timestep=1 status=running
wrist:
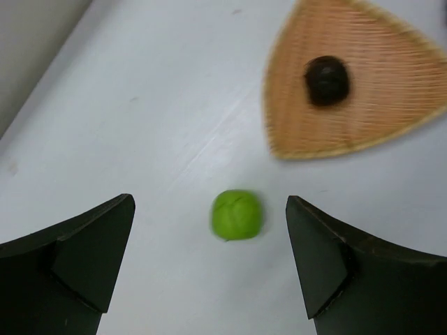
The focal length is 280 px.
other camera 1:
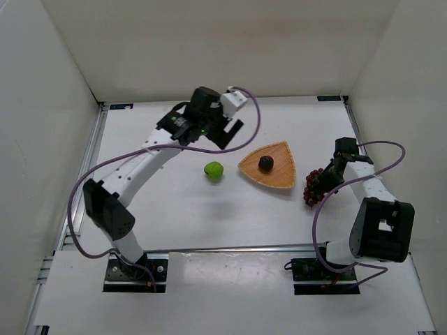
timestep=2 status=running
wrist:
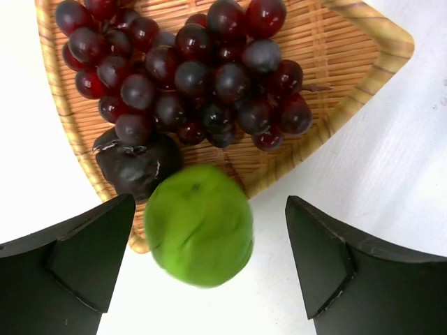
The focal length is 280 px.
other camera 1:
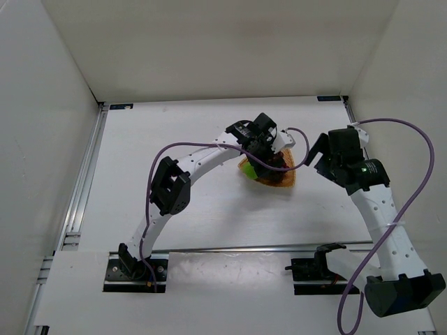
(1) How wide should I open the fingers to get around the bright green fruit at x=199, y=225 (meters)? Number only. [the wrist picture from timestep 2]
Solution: 0.065
